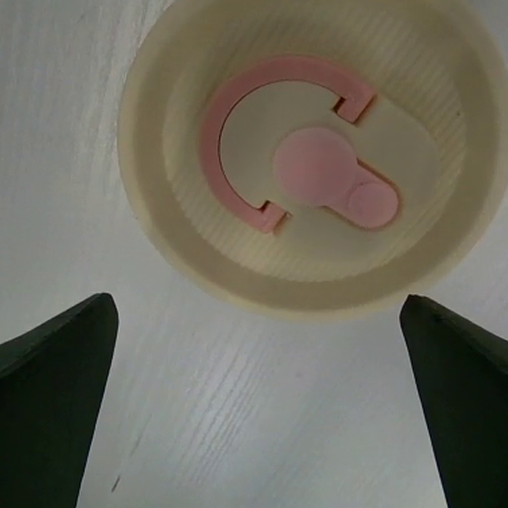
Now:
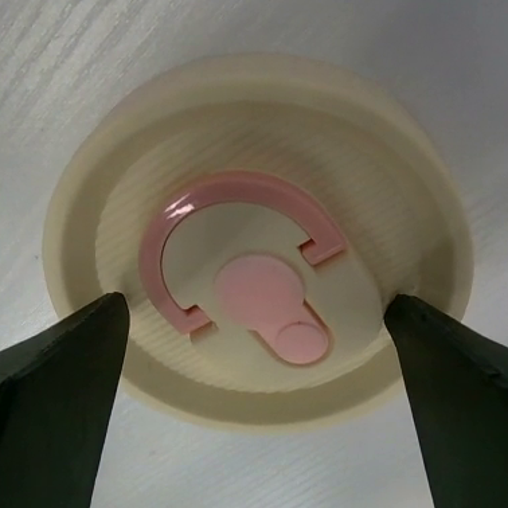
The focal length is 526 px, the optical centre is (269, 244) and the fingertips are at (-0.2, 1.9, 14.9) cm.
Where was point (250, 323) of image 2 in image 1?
[319, 200]
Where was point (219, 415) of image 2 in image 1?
[333, 305]
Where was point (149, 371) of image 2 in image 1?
[253, 283]
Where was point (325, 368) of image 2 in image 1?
[406, 223]
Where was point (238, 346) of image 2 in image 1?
[317, 226]
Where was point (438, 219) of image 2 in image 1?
[451, 32]
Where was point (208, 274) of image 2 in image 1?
[266, 166]
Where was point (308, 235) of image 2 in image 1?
[336, 94]
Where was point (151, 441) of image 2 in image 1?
[289, 358]
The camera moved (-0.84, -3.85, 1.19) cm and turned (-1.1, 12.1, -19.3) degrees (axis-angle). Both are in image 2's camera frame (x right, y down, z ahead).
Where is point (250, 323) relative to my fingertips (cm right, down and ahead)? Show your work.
Same point in image 1: (319, 200)
Lens distortion: small
With the camera's turn undone = (319, 200) rotated by (1.1, -12.1, 19.3) degrees = (223, 190)
Parallax in y = 190 - 323 = -133 px
Pixels from centre = 190 - 244 = -54 px
Depth = (focal length * move down - pixels from centre * move ahead) / parallax = (526 * (-3.85) - (-54) * 1.19) / (-133) = (-2025.1 - (-64.26)) / (-133) = -1960.84 / (-133) = 14.7 cm
Right of the camera = (x - centre x) * depth / focal length = (250 - 269) * 14.7 / 526 = -0.5 cm
Down from the camera = (y - centre y) * depth / focal length = (323 - 244) * 14.7 / 526 = 2.2 cm
From the fingertips = (right, down, depth) - fingertips = (-0.5, 2.2, 14.7) - (-0.2, 1.9, 14.9) = (-0.3, 0.3, -0.2) cm
Between the fingers? yes
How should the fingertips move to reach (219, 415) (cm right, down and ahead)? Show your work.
Same point in image 1: (333, 305)
Lens distortion: small
With the camera's turn undone = (333, 305) rotated by (1.1, -12.1, 19.3) degrees = (201, 294)
Parallax in y = 294 - 415 = -121 px
Pixels from centre = 294 - 244 = 50 px
Depth = (focal length * move down - pixels from centre * move ahead) / parallax = (526 * (-3.85) - 50 * 1.19) / (-121) = (-2025.1 - 59.5) / (-121) = -2084.6 / (-121) = 17.2 cm
Right of the camera = (x - centre x) * depth / focal length = (219 - 269) * 17.2 / 526 = -1.6 cm
Down from the camera = (y - centre y) * depth / focal length = (415 - 244) * 17.2 / 526 = 5.6 cm
From the fingertips = (right, down, depth) - fingertips = (-1.6, 5.6, 17.2) - (-0.2, 1.9, 14.9) = (-1.4, 3.7, 2.3) cm
Between the fingers? no
